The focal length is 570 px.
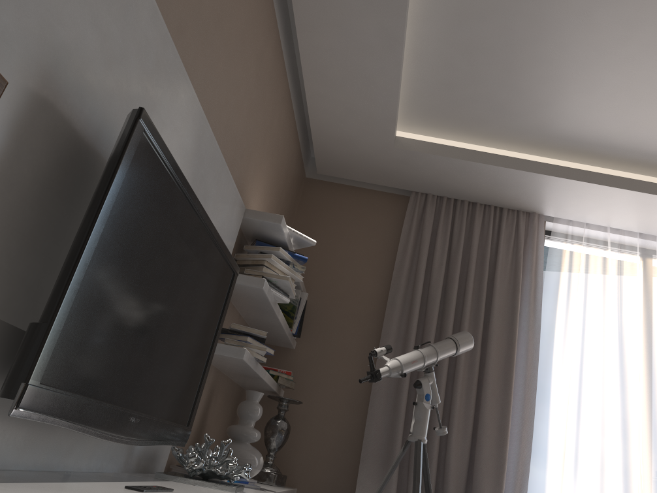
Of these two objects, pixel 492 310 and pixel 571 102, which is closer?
pixel 571 102

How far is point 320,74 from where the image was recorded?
10.5 ft

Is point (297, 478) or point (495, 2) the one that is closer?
point (495, 2)

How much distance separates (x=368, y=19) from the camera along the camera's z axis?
2.72 m

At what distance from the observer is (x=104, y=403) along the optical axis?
146cm

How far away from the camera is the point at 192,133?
2.03 meters

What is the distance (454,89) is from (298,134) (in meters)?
1.09

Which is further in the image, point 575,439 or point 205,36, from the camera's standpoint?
point 575,439

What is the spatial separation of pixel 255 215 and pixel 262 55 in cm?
76

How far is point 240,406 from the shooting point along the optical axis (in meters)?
2.97

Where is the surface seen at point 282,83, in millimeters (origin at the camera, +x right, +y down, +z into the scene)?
(-251, -900, 3215)

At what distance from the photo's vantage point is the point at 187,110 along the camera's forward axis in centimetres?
195

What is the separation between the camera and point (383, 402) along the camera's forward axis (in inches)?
143

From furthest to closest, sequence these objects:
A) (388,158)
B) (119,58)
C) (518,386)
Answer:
(388,158)
(518,386)
(119,58)

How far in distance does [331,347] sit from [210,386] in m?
1.10

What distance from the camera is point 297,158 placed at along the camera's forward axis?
13.0 feet

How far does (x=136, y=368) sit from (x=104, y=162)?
1.80 feet

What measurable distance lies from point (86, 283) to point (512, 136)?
2.96 m

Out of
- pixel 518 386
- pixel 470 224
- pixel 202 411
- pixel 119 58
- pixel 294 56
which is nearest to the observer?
pixel 119 58

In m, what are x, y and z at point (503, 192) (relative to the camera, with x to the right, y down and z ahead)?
(1.22, -0.37, 3.91)

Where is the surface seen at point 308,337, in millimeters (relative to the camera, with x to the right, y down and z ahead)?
(-131, 612, 3921)

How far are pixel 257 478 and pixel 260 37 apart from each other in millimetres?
2343

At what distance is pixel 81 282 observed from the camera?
1266 millimetres
